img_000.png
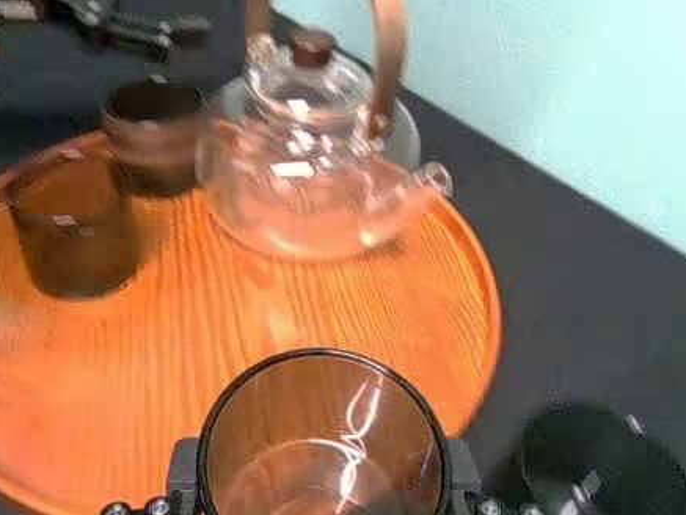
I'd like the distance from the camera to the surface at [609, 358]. 35.5 centimetres.
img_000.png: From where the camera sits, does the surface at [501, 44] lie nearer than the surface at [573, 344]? No.
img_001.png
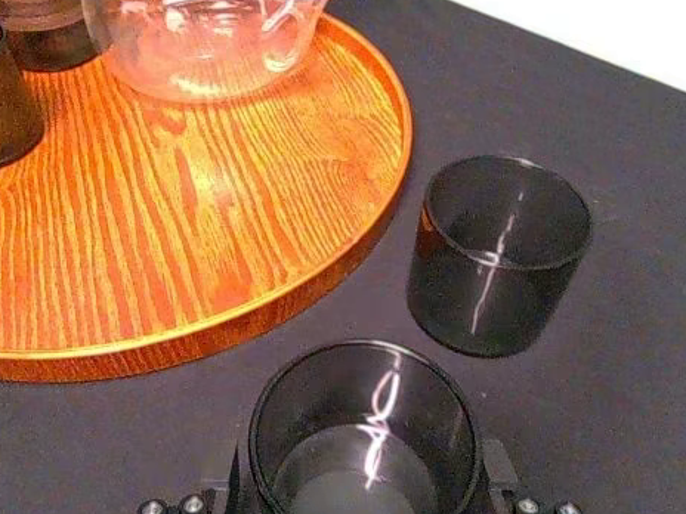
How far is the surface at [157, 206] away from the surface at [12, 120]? 9.6 centimetres.
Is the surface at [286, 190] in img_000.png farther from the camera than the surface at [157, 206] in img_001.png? Yes.
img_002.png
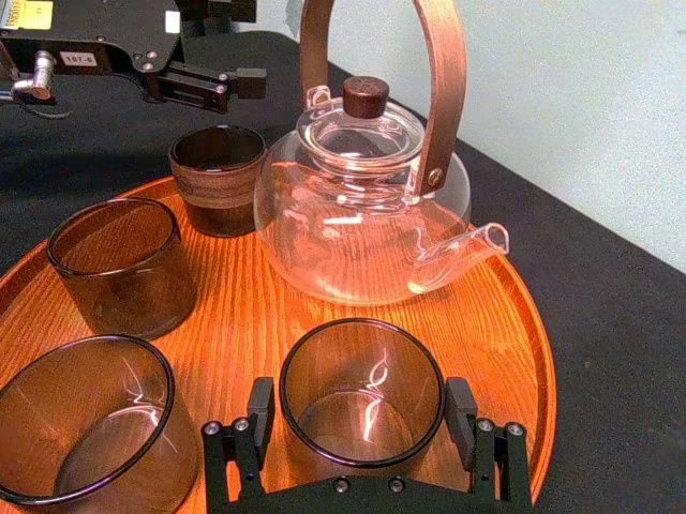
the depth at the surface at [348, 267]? 24.5 centimetres.
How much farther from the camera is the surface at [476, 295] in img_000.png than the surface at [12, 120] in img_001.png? 6.4 centimetres.
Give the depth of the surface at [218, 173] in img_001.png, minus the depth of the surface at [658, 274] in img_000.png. -9.7 centimetres.
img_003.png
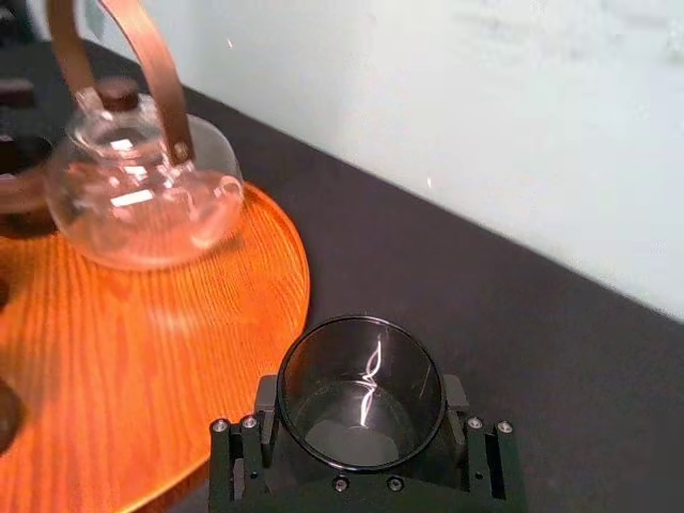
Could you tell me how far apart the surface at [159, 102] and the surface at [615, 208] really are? 32.3 centimetres.
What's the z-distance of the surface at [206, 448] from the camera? 22.8 centimetres.
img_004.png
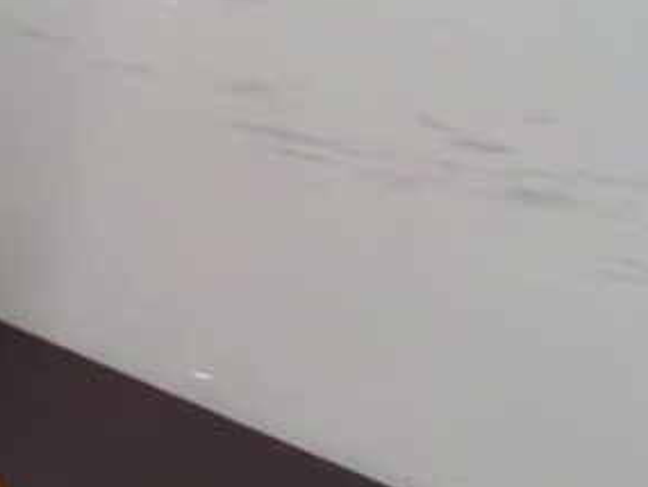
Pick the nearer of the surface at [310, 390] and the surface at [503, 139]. The surface at [503, 139].
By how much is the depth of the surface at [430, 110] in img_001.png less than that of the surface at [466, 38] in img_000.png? 16.3 centimetres.
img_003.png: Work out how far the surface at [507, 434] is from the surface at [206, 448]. 15.9 centimetres.
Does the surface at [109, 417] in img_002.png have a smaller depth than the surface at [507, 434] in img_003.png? No.
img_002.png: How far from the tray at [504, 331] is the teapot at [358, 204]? 12.1 centimetres.
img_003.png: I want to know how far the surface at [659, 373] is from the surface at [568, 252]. 11.4 centimetres.
